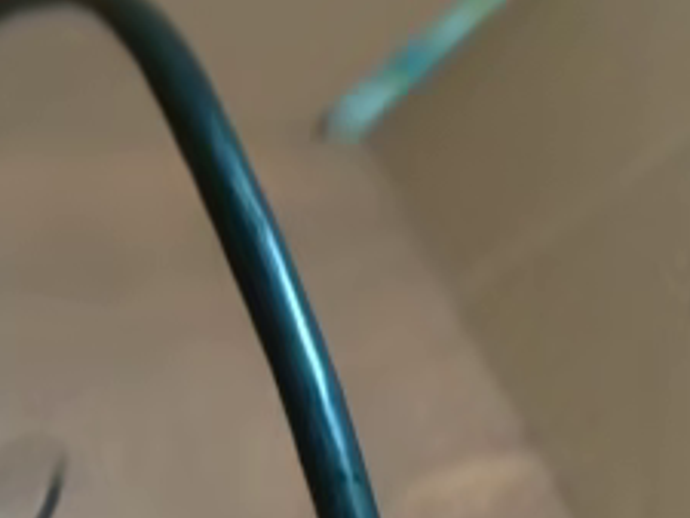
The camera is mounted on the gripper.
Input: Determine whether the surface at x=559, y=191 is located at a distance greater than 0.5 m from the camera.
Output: Yes.
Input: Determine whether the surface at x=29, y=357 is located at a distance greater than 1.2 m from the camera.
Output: No.
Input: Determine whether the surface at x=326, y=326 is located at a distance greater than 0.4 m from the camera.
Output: Yes.
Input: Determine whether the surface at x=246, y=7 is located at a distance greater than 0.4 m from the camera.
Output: Yes.
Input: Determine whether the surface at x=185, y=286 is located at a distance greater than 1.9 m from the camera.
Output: No.
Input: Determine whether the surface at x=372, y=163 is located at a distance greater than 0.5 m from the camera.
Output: Yes.
